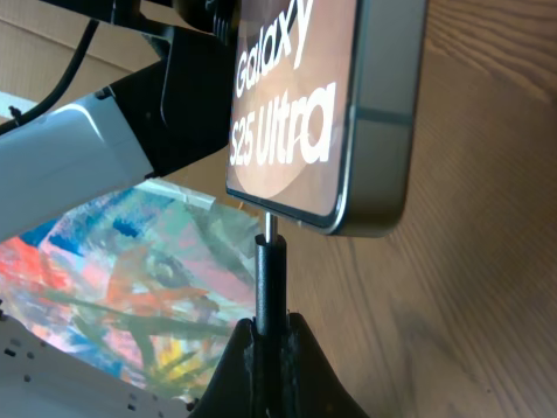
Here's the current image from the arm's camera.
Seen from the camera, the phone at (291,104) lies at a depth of 2.4 in.
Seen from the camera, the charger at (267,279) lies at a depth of 3.6 in.
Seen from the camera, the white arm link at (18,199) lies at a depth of 7.8 in.
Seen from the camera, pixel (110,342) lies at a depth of 43.7 in.
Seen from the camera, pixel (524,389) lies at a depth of 9.9 in.
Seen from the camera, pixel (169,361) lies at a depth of 46.5 in.
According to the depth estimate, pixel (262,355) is 3.0 in from the camera.
